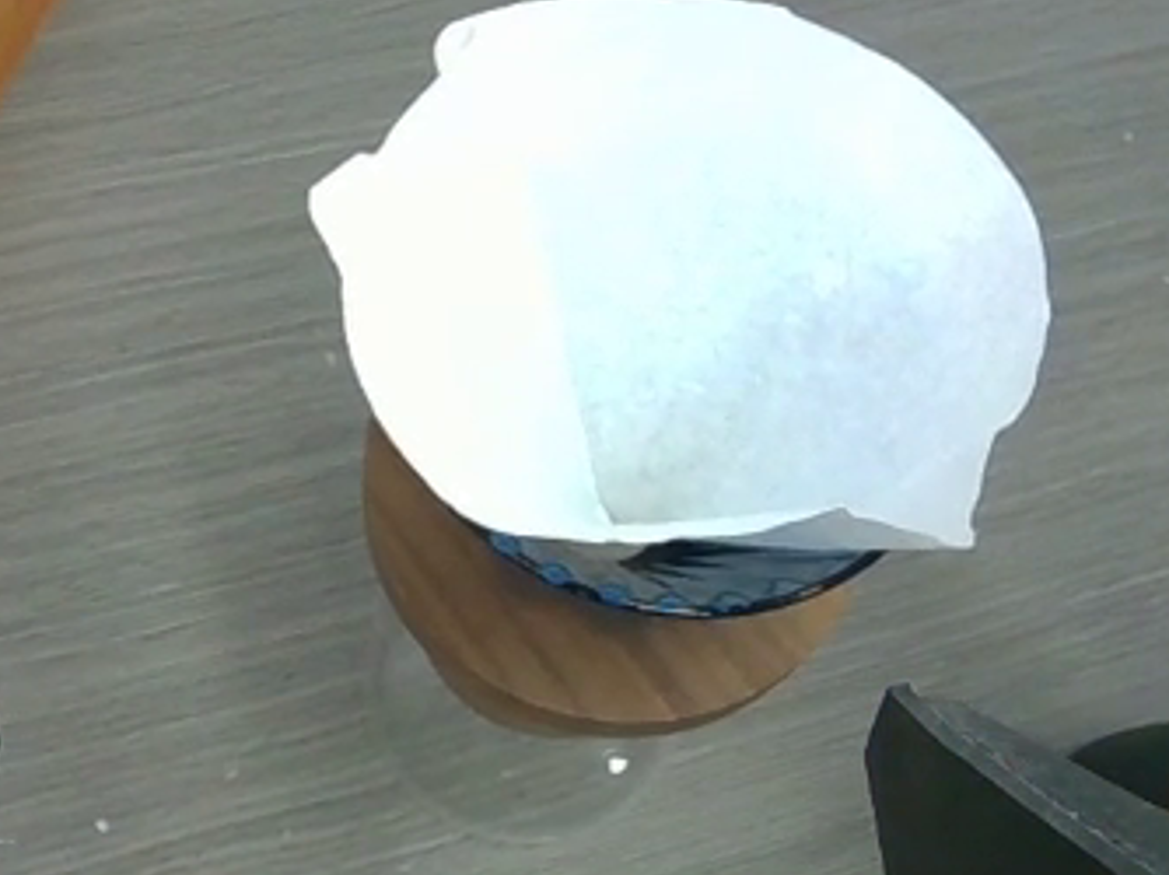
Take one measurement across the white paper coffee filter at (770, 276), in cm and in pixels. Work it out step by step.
Actual span ≈ 10.9 cm
Endpoints: (331, 256), (1044, 289)
Span in pixels = √((1044 − 331)² + (289 − 256)²) = 714 px
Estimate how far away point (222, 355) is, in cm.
46.4
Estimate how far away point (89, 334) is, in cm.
46.3
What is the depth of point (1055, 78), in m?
0.53
